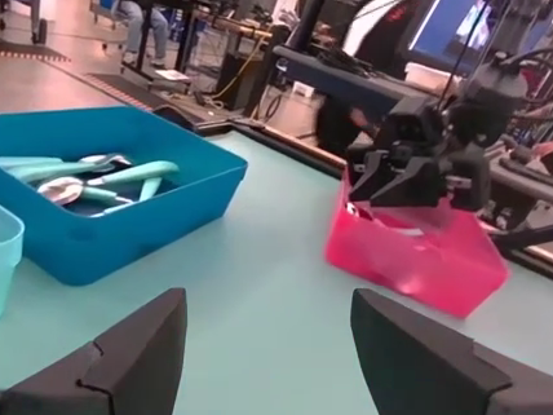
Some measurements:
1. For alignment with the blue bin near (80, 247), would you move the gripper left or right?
For the blue bin near (80, 247), it's left.
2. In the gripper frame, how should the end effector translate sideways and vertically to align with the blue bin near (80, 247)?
It's 0.119 metres left and 0.056 metres down in the gripper's frame.
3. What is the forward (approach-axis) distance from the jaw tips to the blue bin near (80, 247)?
The blue bin near (80, 247): 0.179 metres.
